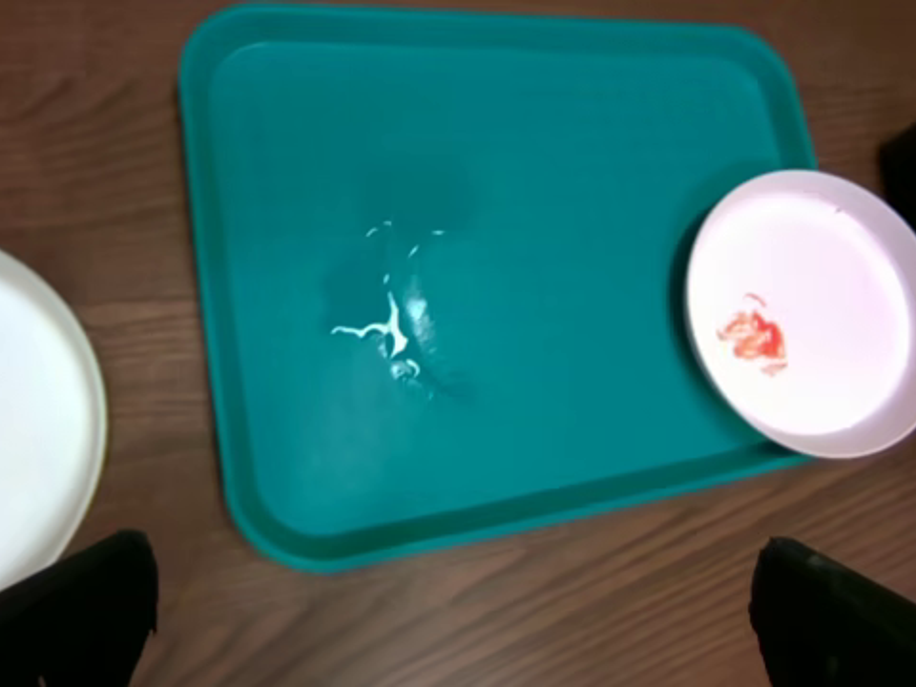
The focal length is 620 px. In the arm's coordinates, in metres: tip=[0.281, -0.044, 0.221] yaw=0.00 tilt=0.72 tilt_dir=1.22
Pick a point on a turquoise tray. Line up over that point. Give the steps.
Turquoise tray: pixel (462, 168)
Going straight down, the gripper lands at: (319, 503)
Offset right in the image ≈ 0.073 m
Offset up in the image ≈ 0.193 m
Image right, in the arm's axes = (cos(yaw), sin(yaw)) = (cos(0.00), sin(0.00)) = (1.000, 0.000)
Image up, in the arm's axes = (-sin(yaw), cos(yaw)) = (0.000, 1.000)
Move = offset right × image right + offset up × image up = 0.073 × (1.000, 0.000) + 0.193 × (0.000, 1.000) = (0.073, 0.193) m
Target = tip + move = (0.281, -0.044) + (0.073, 0.193) = (0.354, 0.149) m
Distance to move = √(0.073² + 0.193²) = 0.206 m
Lined up to begin with (within 0.02 m)? 0.206 ≥ 0.02, so no
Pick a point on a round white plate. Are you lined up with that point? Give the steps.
Round white plate: pixel (815, 292)
Going straight down, the gripper lands at: (319, 503)
Offset right in the image ≈ 0.320 m
Offset up in the image ≈ 0.136 m
Image right, in the arm's axes = (cos(yaw), sin(yaw)) = (cos(0.00), sin(0.00)) = (1.000, 0.000)
Image up, in the arm's axes = (-sin(yaw), cos(yaw)) = (0.000, 1.000)
Move = offset right × image right + offset up × image up = 0.320 × (1.000, 0.000) + 0.136 × (0.000, 1.000) = (0.320, 0.136) m
Target = tip + move = (0.281, -0.044) + (0.320, 0.136) = (0.601, 0.092) m
Distance to move = √(0.320² + 0.136²) = 0.348 m
Lined up (within 0.02 m)? 0.348 ≥ 0.02, so no
